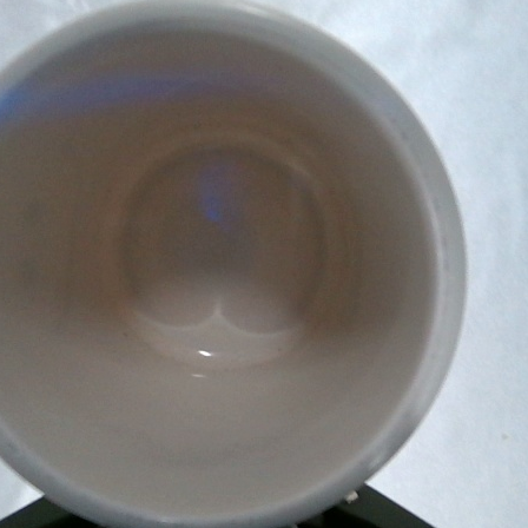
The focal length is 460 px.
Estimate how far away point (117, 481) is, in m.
0.083
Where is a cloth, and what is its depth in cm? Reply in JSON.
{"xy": [513, 466], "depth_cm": 28.1}
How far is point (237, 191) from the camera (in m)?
0.159
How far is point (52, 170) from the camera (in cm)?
10.1
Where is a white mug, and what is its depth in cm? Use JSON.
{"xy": [193, 248], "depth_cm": 16.2}
